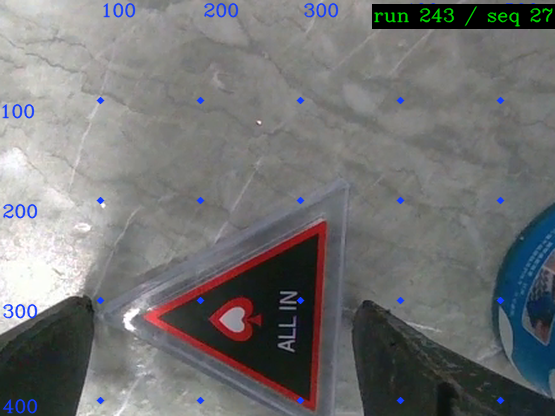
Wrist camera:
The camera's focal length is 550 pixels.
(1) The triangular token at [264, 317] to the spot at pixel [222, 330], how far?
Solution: Roughly 0.5 inches
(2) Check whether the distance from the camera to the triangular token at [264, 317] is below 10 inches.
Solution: Yes
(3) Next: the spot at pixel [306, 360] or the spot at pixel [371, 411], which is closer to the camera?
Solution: The spot at pixel [371, 411]
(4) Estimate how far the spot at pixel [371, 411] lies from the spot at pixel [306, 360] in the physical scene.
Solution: Roughly 1.1 inches
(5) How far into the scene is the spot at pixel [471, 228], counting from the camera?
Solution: Roughly 5.9 inches
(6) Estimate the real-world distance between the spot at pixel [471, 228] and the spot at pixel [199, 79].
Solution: Roughly 3.2 inches
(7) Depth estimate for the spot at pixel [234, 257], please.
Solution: Roughly 5.8 inches
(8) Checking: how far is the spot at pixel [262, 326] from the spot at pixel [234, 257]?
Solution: Roughly 0.8 inches
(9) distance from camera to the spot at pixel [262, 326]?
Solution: Roughly 5.6 inches
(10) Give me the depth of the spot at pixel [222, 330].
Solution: Roughly 5.6 inches
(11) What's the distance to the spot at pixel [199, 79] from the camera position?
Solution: Roughly 5.5 inches
